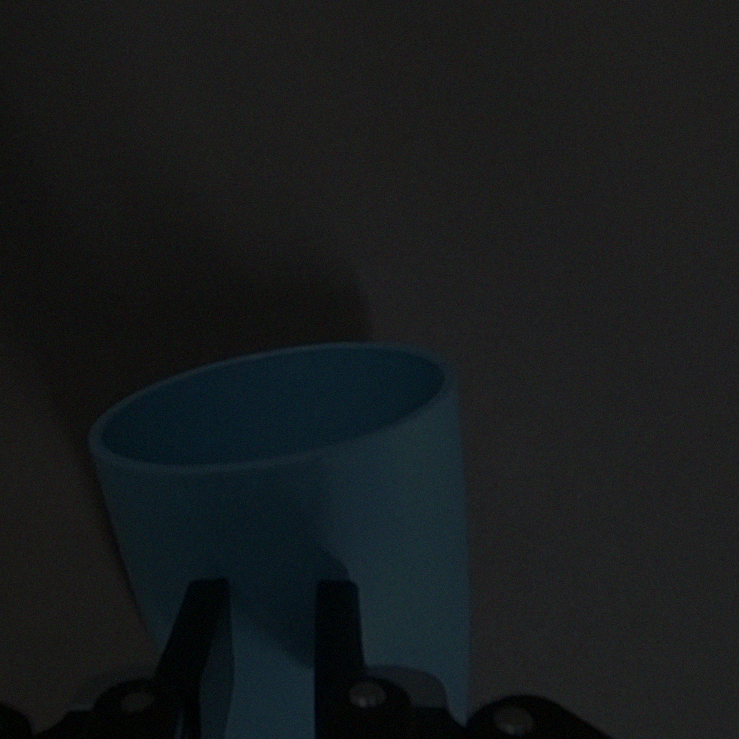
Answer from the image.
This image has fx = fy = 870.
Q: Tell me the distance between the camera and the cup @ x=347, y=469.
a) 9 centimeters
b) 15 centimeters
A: b
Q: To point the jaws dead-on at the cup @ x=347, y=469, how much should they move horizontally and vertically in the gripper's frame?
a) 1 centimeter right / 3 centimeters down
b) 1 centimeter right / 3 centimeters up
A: b
